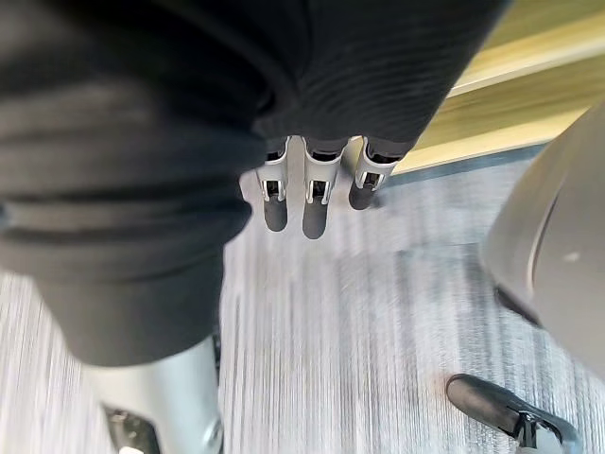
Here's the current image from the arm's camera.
Looking through the camera, the surface at column 404, row 417 is about 54.8 cm away.
The z-distance from the camera to the surface at column 527, row 211 is 18.2 cm.
From where the picture was taken, the surface at column 128, row 78 is about 3.7 cm away.
As for the surface at column 212, row 345 and the surface at column 465, row 371, the farther away is the surface at column 465, row 371.
